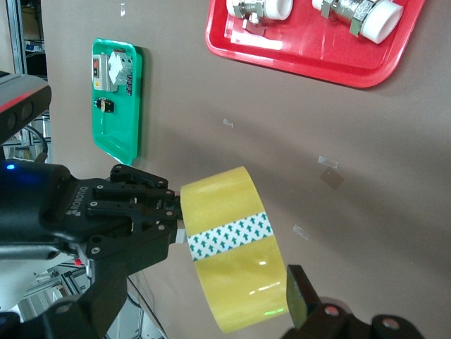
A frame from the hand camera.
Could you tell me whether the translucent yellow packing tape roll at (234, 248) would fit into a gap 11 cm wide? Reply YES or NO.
YES
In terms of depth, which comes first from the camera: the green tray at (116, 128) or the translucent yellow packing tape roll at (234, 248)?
The translucent yellow packing tape roll
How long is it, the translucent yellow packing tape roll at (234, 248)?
12.1 cm
